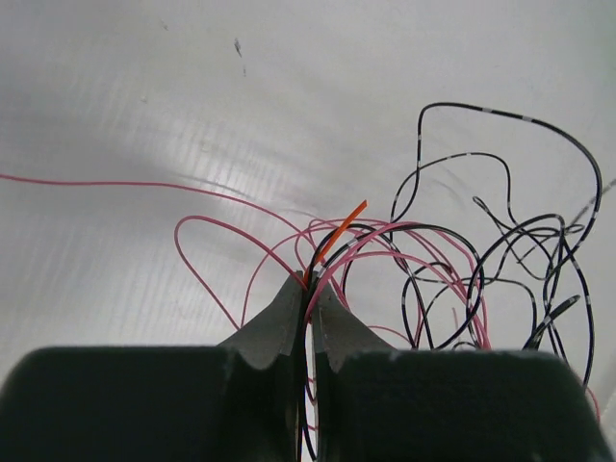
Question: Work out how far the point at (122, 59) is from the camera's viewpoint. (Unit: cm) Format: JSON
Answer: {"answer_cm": 16.2}

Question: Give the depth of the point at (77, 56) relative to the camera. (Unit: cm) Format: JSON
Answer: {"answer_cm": 15.5}

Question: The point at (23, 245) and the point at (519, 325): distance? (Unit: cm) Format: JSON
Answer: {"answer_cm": 38.7}

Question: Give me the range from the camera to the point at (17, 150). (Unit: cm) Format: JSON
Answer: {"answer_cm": 15.7}

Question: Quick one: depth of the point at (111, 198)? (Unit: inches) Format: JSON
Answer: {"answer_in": 6.9}

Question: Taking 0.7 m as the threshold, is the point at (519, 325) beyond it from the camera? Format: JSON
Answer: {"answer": false}

